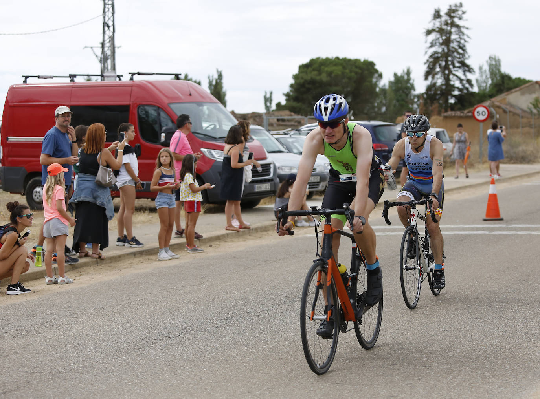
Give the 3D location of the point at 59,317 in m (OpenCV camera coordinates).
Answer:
(-2.07, 1.16, 6.26)

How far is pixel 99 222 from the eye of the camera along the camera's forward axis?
874cm

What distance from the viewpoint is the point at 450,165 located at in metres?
28.0

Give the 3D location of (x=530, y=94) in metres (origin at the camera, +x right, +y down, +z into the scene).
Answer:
(25.16, -10.18, 61.31)

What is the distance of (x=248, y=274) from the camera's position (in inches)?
322

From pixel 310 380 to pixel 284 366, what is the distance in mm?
343

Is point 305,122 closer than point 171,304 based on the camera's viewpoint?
No

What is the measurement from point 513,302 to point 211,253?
4.73 meters

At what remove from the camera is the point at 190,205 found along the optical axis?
31.9 feet

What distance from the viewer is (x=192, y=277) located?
26.4 ft

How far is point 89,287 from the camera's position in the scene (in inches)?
300

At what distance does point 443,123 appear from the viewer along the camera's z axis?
56000mm

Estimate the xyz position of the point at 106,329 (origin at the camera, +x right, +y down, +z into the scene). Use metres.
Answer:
(-1.49, 1.19, 5.80)

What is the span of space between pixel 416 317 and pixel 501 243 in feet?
15.3

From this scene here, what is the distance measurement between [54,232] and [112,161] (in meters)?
1.58

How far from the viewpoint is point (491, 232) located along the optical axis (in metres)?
11.2

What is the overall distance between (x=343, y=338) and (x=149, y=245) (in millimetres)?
5228

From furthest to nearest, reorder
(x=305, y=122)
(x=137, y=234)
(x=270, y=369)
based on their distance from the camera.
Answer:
(x=305, y=122), (x=137, y=234), (x=270, y=369)

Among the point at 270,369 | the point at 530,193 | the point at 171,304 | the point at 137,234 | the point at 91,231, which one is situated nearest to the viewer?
the point at 270,369

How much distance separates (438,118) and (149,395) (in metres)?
56.1

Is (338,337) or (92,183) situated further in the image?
(92,183)

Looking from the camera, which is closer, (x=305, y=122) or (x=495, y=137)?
(x=495, y=137)

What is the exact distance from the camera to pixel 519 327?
222 inches
